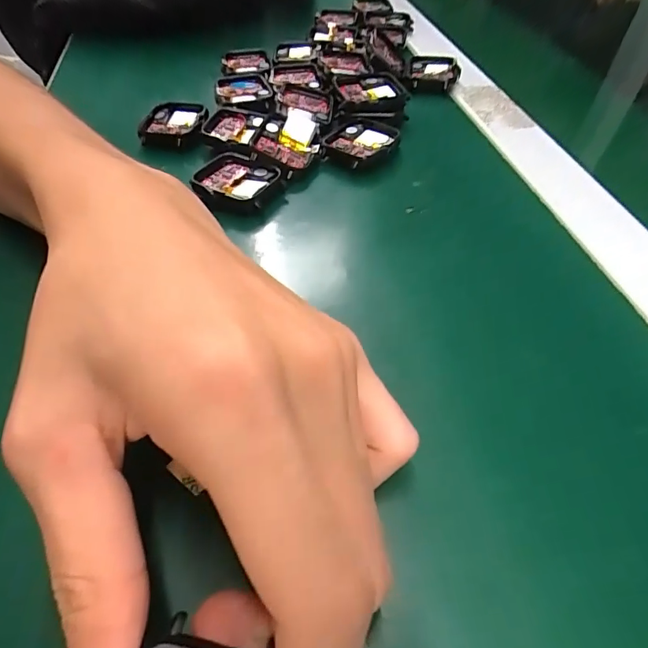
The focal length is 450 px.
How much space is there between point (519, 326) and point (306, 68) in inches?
10.69

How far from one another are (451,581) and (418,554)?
0.127ft

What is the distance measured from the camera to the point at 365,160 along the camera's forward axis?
0.259 meters

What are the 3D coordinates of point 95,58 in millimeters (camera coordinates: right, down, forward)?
(-239, -278, 471)

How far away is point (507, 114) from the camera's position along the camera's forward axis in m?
0.316

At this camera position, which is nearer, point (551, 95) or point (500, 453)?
point (500, 453)

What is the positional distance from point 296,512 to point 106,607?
5.0cm

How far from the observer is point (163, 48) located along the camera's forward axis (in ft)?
1.359

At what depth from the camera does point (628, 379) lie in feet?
1.320

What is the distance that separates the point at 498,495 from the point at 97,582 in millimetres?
434

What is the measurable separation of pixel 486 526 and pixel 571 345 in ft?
0.651

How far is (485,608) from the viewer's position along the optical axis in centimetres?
43.2

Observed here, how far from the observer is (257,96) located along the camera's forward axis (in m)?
0.314

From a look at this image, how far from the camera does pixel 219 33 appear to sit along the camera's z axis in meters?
0.442

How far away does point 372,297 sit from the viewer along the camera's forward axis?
365mm

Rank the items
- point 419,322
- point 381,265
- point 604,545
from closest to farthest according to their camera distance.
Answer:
point 381,265
point 419,322
point 604,545

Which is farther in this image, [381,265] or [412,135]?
[381,265]

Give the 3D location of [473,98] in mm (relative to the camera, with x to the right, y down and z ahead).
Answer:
(108, -163, 325)

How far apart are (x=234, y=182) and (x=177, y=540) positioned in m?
0.182

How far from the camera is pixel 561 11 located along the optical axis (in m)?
1.086

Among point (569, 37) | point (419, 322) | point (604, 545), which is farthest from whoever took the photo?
point (569, 37)

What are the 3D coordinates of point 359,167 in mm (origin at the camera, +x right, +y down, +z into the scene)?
(21, -91, 262)

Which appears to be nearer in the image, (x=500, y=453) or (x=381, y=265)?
(x=381, y=265)
